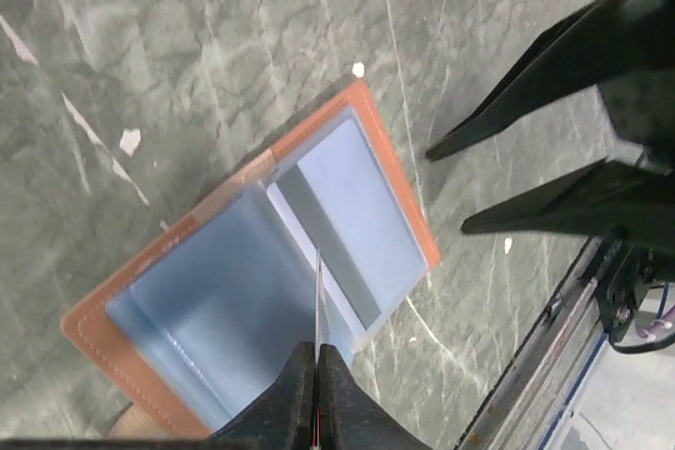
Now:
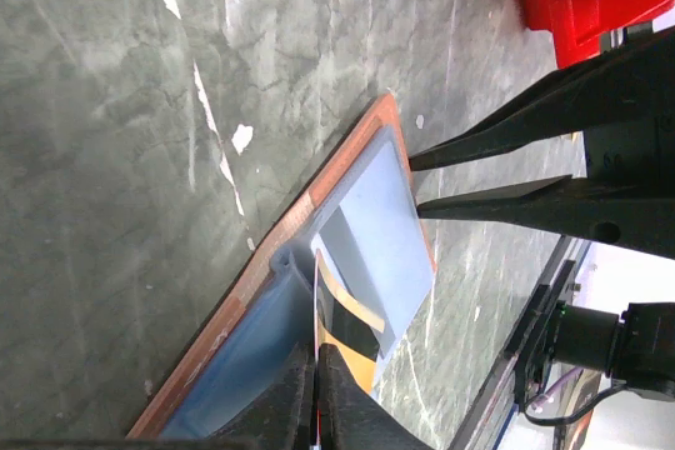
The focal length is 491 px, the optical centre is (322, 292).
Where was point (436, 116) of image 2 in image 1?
[383, 58]
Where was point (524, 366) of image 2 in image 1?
[605, 292]
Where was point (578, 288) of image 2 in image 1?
out of view
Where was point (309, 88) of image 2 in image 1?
[196, 78]
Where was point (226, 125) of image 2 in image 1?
[110, 135]
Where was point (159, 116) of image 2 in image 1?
[40, 145]
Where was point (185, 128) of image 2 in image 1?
[68, 147]
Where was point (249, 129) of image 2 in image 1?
[135, 132]
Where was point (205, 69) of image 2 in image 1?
[75, 96]
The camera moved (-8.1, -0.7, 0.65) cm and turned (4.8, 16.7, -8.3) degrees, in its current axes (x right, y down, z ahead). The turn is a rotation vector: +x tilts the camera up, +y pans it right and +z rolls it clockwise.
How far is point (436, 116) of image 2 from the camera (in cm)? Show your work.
In image 1: (383, 58)
Lens distortion: small
With the camera's turn undone = (383, 58) rotated by (-4.8, -16.7, 8.3) degrees = (269, 108)
Disparity in x = 269 - 436 = -167 px
Pixels from centre = 269 - 322 = -53 px
Depth = (focal length × move right - pixels from centre × move ahead) / disparity = (491 × (-8.1) - (-53) × 0.65) / (-167) = (-3977.1 - (-34.45)) / (-167) = -3942.65 / (-167) = 23.6 cm
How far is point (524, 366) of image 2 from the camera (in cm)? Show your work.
In image 1: (605, 292)
Lens distortion: small
With the camera's turn undone = (605, 292) rotated by (-4.8, -16.7, 8.3) degrees = (434, 358)
Disparity in x = 434 - 524 = -90 px
Pixels from centre = 434 - 322 = 112 px
Depth = (focal length × move right - pixels from centre × move ahead) / disparity = (491 × (-8.1) - 112 × 0.65) / (-90) = (-3977.1 - 72.8) / (-90) = -4049.9 / (-90) = 45.0 cm
